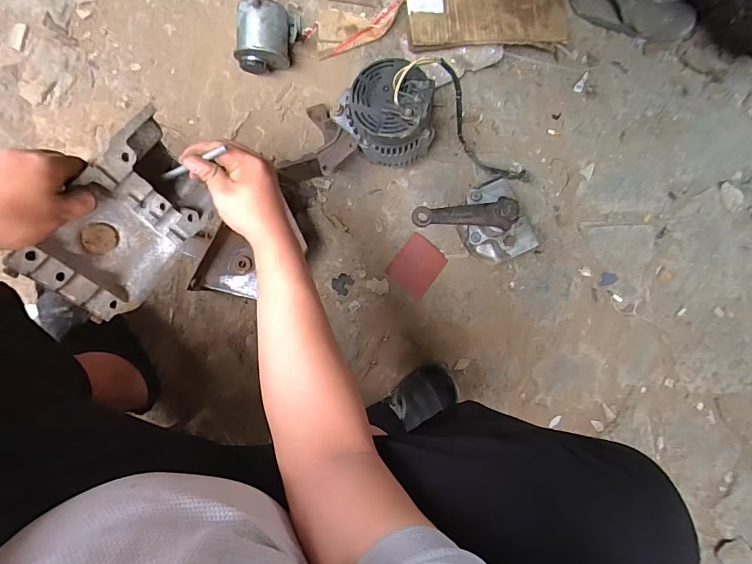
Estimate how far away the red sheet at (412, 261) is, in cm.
80.1
